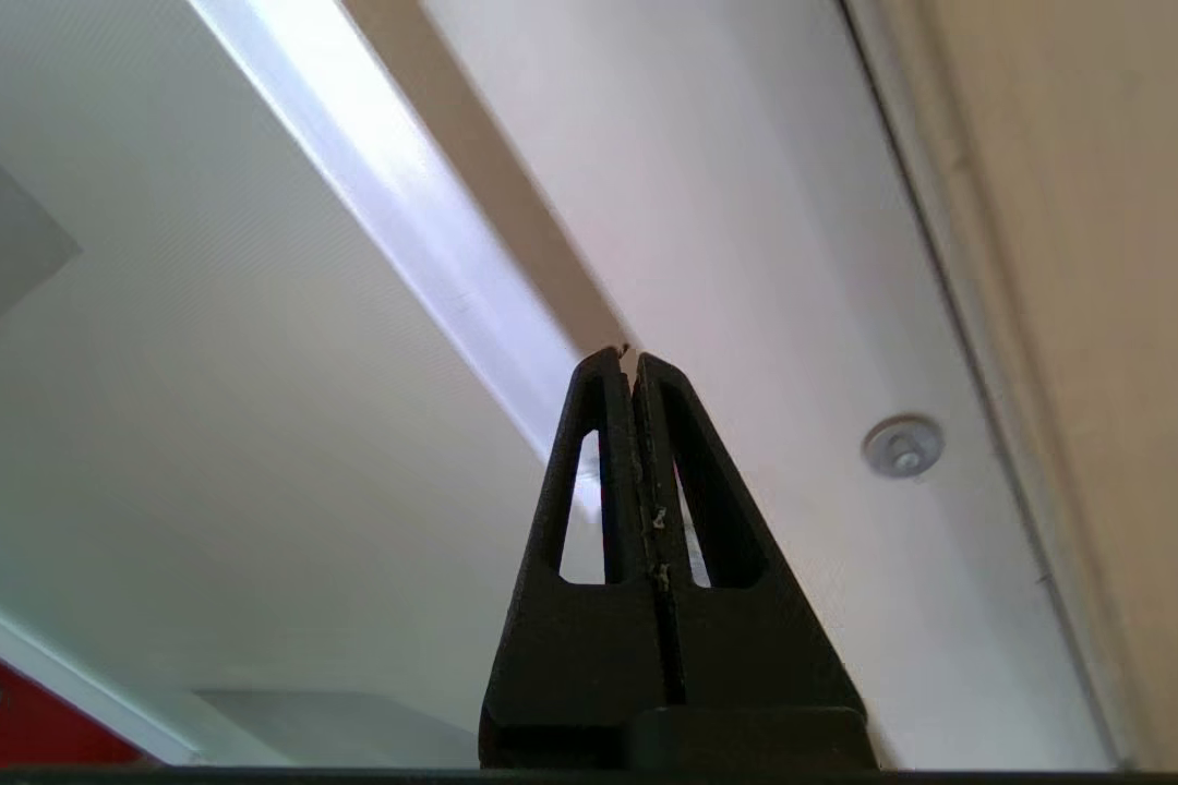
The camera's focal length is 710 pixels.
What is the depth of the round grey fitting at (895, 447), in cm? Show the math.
Actual span ≈ 5.7 cm
Edge pixels: (862, 447), (945, 447)
Span in the image = 945 - 862 = 83 px
Depth = focal length · actual span / span in the image = 710 · 5.7 / 83 = 48.8 cm
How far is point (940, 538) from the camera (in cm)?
55.0
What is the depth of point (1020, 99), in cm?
22.1
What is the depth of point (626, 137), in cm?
40.7
